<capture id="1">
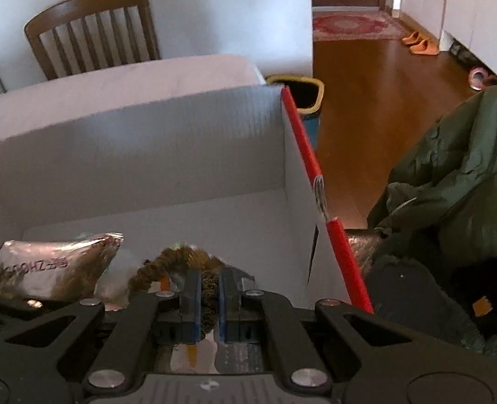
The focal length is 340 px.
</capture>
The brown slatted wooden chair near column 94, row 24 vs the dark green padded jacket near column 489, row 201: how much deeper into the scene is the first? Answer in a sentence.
The brown slatted wooden chair near column 94, row 24 is 563 millimetres farther back.
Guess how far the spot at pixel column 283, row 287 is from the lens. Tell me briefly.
Depth: 253 millimetres.
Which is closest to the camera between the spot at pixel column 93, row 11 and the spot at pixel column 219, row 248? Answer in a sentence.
That would be the spot at pixel column 219, row 248.
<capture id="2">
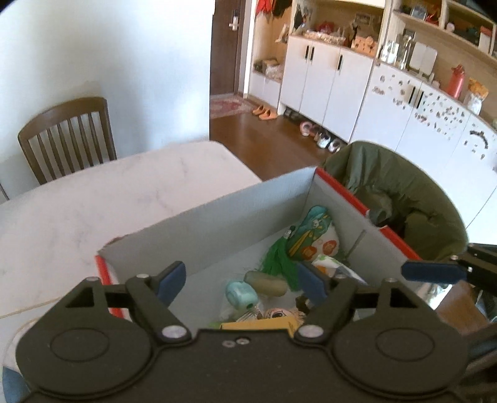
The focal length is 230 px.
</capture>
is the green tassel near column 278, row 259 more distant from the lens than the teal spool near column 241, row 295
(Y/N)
Y
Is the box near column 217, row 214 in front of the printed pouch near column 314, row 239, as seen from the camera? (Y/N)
Y
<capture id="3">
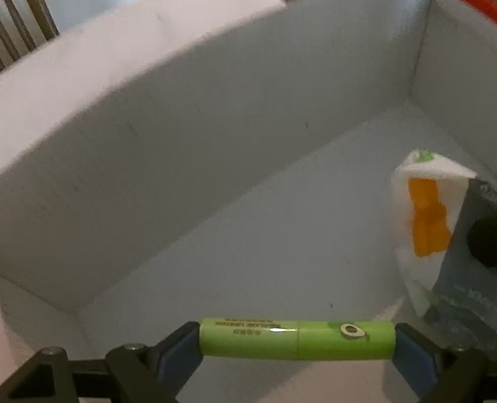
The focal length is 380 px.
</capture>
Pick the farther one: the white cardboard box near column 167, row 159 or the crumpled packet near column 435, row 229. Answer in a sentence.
The white cardboard box lies farther out.
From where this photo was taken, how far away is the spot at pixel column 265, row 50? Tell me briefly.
Somewhere near 160 millimetres.
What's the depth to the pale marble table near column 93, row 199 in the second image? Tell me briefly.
364 millimetres or so.
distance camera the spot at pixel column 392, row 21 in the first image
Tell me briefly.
Around 2328 millimetres.
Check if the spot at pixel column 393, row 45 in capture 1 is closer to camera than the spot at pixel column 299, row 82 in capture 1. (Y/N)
N
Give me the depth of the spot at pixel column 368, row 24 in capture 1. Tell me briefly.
Around 2297 millimetres.
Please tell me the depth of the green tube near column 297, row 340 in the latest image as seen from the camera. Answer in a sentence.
It's roughly 142 millimetres from the lens.
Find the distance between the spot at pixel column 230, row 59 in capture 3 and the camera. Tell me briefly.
Around 154 millimetres.
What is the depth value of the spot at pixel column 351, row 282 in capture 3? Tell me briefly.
Maybe 188 millimetres.
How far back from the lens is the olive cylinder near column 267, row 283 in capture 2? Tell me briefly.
Maybe 250 millimetres.
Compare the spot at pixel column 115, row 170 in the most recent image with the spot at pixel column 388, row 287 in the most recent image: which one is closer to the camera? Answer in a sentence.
The nearer one is the spot at pixel column 115, row 170 in the most recent image.
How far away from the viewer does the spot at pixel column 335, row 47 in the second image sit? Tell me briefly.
Around 1466 millimetres.
